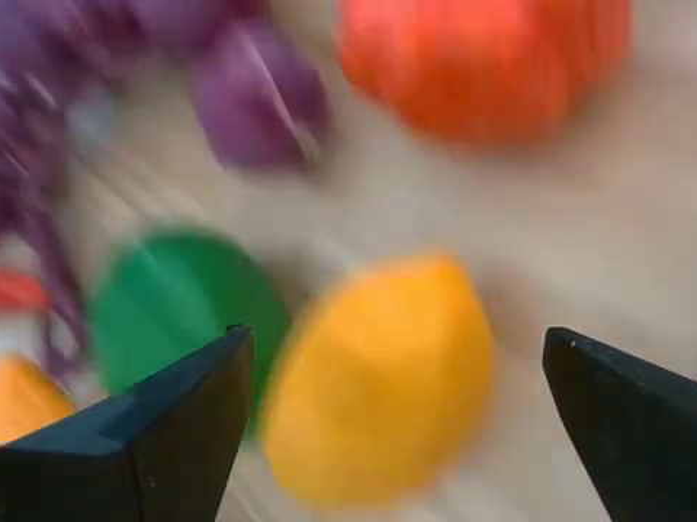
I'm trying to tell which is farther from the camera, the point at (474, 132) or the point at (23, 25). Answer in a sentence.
I'd go with the point at (23, 25).
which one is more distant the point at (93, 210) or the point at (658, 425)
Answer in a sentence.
I think the point at (93, 210).
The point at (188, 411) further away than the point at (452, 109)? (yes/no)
no
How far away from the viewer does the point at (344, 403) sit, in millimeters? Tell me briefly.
Depth: 119 mm.
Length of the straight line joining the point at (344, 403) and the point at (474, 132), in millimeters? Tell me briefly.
About 82 mm apart.
